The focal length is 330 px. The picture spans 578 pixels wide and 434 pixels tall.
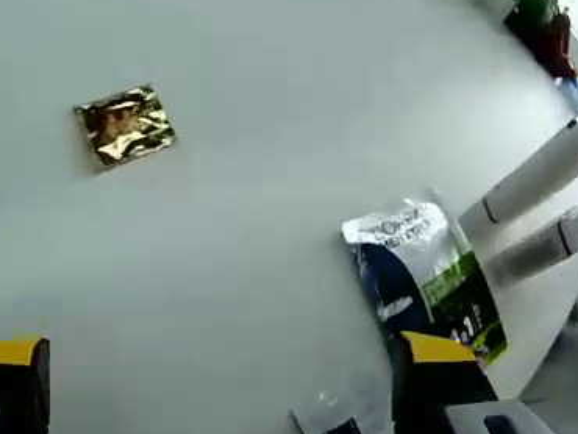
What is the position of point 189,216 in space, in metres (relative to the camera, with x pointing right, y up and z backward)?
(-0.060, 0.000, -0.194)

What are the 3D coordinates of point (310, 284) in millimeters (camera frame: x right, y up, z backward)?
(14, -41, -200)

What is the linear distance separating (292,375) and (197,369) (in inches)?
2.12

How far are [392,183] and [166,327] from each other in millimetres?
195

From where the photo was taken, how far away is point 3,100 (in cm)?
17.7

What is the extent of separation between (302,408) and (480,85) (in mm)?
472

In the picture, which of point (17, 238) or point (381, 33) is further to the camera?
point (381, 33)

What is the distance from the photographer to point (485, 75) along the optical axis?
0.433 m

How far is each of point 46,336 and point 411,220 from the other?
25.7cm

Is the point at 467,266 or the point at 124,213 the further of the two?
the point at 467,266

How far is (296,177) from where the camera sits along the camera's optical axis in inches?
9.03

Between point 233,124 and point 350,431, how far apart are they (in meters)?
0.224

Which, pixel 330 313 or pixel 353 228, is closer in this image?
pixel 330 313

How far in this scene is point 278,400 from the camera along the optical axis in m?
0.167

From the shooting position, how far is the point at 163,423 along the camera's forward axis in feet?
0.465

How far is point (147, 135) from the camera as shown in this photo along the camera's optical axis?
0.674 ft

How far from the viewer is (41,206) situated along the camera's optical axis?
0.162 m

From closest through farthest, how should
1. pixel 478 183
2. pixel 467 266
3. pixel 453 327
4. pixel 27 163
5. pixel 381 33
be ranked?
1. pixel 27 163
2. pixel 453 327
3. pixel 467 266
4. pixel 478 183
5. pixel 381 33

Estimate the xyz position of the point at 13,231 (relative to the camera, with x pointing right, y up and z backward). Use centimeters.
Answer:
(-16.5, -1.3, -15.0)

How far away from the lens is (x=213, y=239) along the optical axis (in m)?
0.192

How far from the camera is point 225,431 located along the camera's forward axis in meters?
0.151

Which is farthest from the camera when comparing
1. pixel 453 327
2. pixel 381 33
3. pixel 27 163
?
pixel 381 33

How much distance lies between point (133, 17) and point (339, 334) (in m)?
0.326
